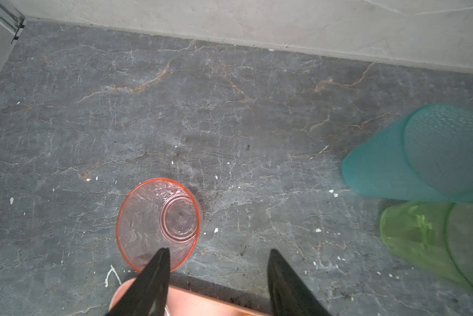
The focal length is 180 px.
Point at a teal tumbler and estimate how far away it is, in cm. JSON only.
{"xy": [426, 159], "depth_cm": 15.1}
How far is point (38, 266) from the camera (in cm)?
26.8
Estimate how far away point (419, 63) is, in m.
0.29
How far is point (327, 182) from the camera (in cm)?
26.1
